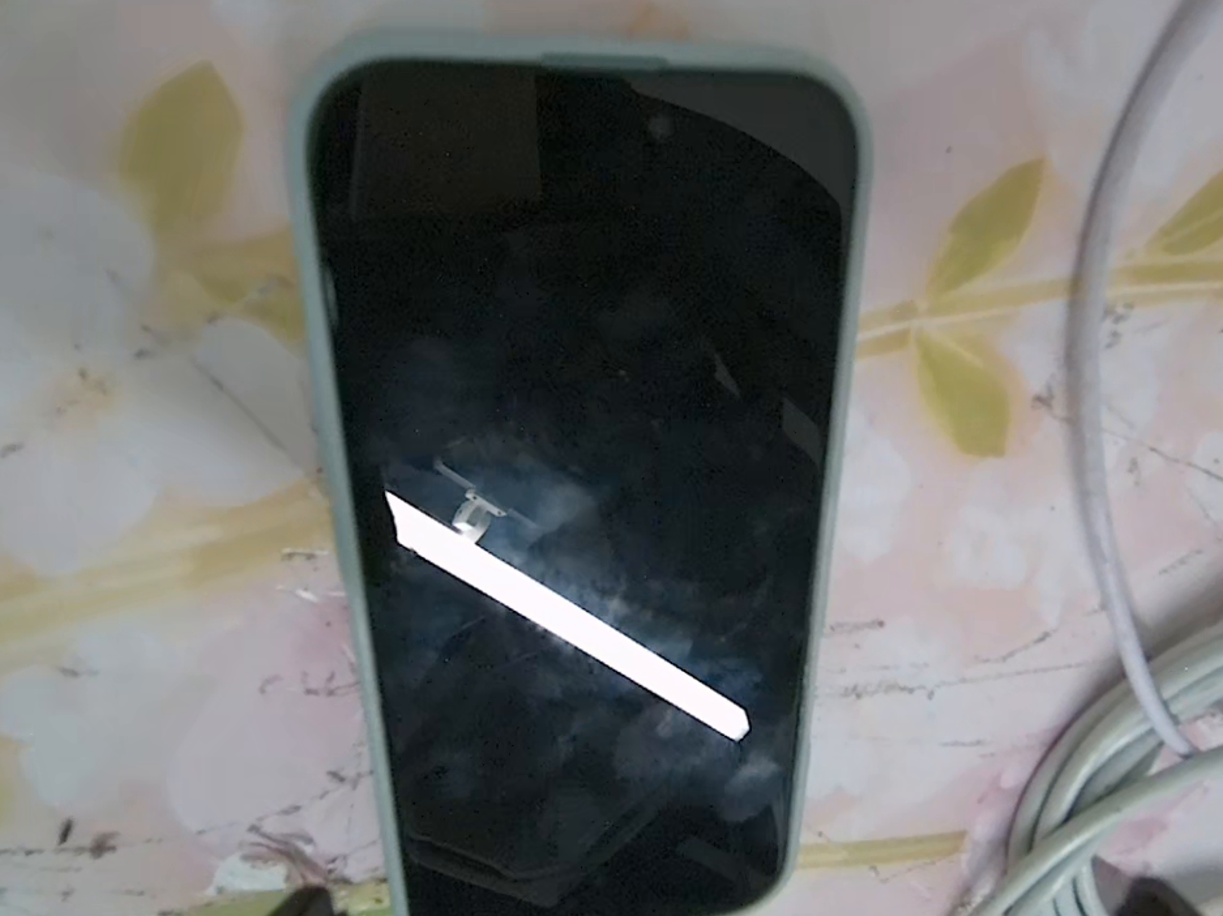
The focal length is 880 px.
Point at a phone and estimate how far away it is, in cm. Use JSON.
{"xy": [576, 217], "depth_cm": 11.2}
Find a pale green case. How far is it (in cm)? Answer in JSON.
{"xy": [384, 43], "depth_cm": 10.0}
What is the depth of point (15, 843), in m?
0.135
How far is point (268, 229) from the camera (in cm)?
11.2
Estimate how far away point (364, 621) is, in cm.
12.6
